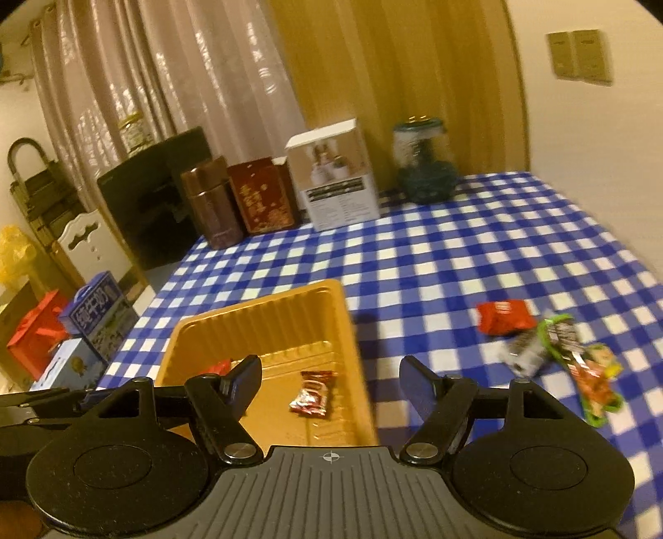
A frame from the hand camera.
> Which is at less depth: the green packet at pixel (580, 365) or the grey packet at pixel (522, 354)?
the green packet
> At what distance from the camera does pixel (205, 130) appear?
around 141.3 cm
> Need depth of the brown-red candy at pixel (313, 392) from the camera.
around 28.7 cm
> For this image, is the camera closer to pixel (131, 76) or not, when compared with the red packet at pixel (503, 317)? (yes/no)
no
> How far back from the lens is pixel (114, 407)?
around 6.5 cm
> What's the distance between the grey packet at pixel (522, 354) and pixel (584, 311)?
around 12.6 cm
